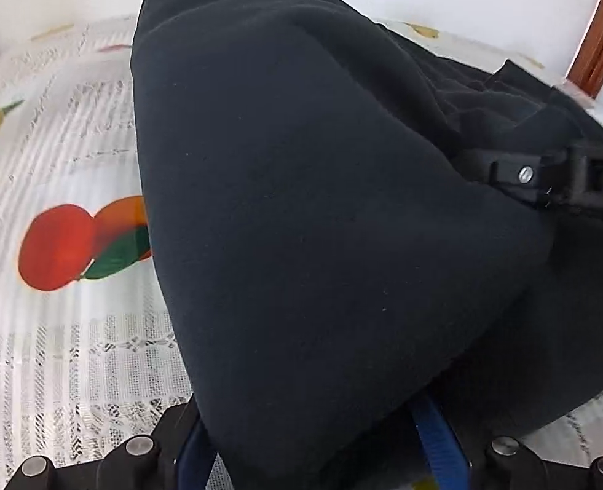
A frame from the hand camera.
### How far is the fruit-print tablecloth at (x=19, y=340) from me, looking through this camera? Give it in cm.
11.5 centimeters

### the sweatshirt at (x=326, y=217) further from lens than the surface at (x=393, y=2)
nope

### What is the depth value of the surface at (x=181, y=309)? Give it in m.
0.096 meters

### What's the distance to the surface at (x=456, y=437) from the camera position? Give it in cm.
7.3 centimeters

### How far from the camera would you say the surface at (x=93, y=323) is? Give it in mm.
126 millimeters

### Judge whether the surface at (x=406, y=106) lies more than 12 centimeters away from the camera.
yep

